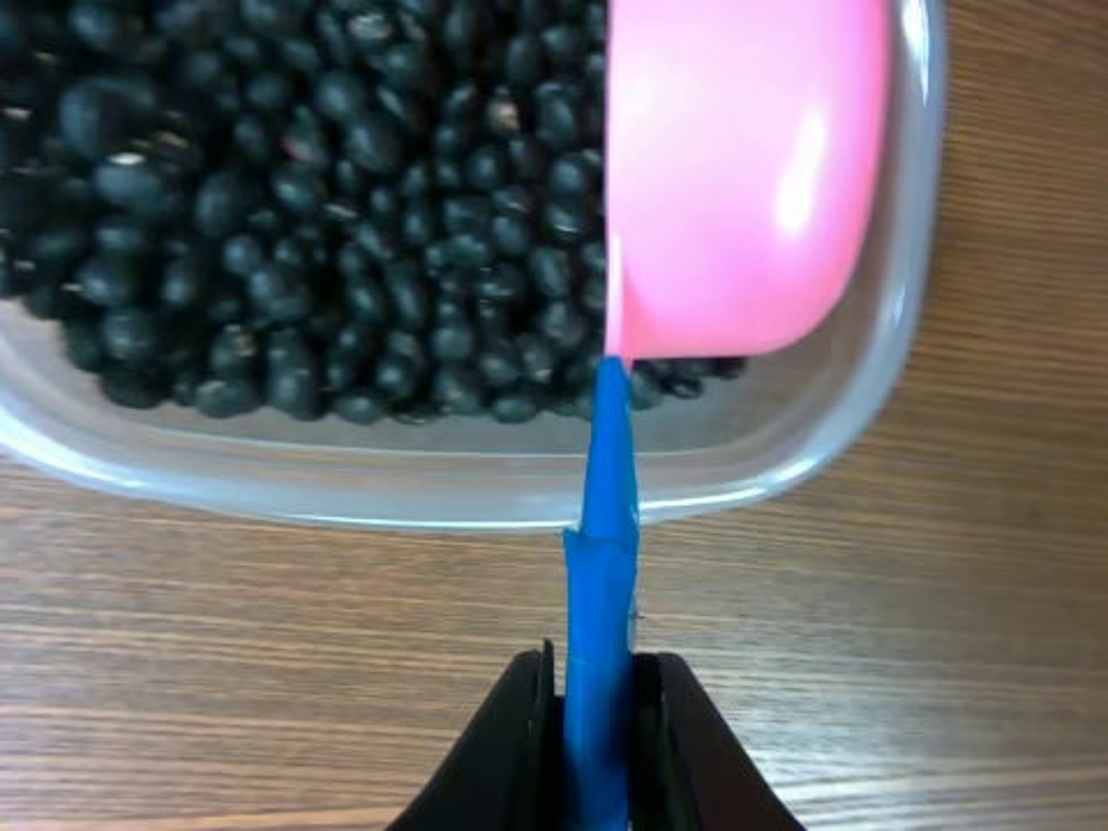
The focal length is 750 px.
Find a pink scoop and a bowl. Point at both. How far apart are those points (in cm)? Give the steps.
Pink scoop: pixel (744, 77), depth ≈ 10.1 cm
Bowl: pixel (453, 474), depth ≈ 12.0 cm
Offset in the image plane ≈ 7.0 cm
Depth offset = 12.0 − 10.1 = 1.9 cm
Total distance = √(offset in the image plane² + depth offset²) = √(7.0² + 1.9²) = 7.3 cm
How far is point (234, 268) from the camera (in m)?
0.132
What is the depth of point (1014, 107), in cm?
21.5
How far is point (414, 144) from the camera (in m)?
0.144
